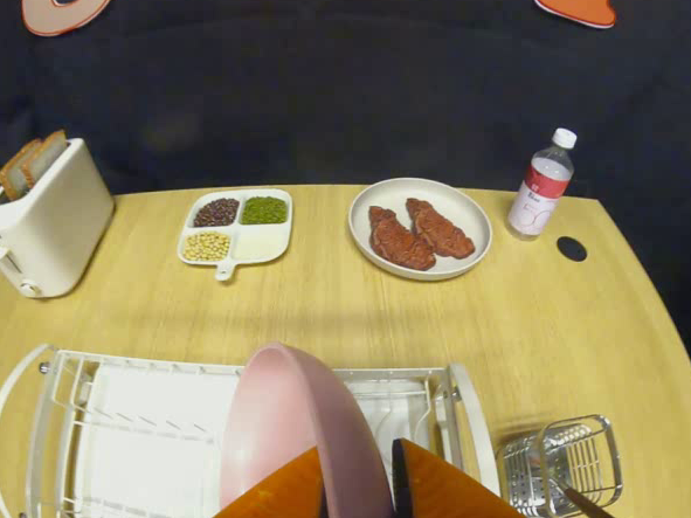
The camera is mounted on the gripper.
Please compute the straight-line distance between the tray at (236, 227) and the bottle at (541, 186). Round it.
40 cm.

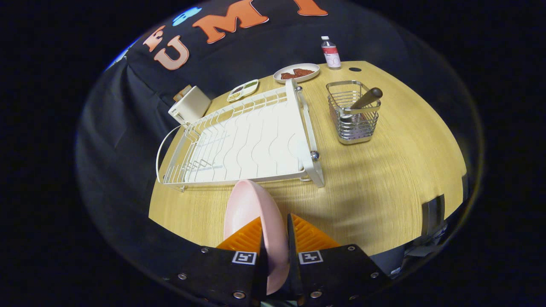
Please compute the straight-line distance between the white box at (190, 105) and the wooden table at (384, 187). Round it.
71 cm.

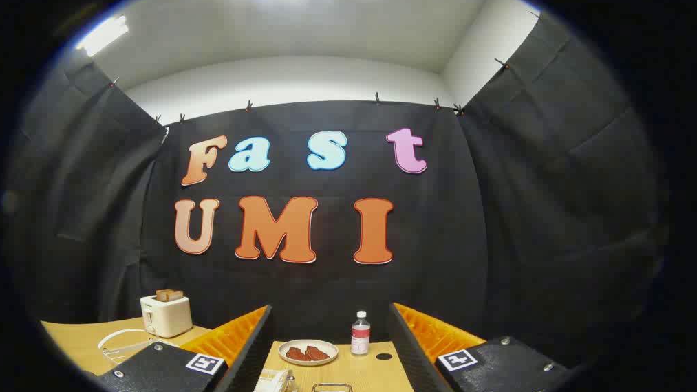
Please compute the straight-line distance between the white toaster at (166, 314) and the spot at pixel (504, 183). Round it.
136 cm.

